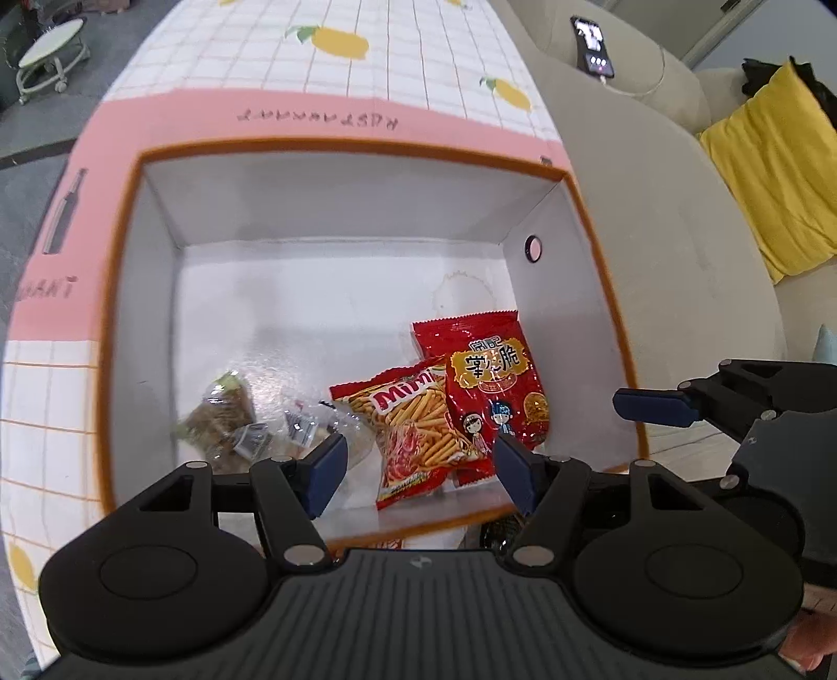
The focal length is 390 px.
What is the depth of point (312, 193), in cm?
24.3
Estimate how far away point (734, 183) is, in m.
0.623
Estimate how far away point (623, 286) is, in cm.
41.2
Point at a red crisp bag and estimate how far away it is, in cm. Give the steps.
Pixel: (402, 402)
Opposite edges: (385, 371), (433, 488)
Size in the image = √((433 − 385)² + (488 − 371)²) = 126 px
Physical size ≈ 8.1 cm
Depth = focal length × physical size ÷ size in the image = 390 × 8.1 ÷ 126 = 25.1 cm
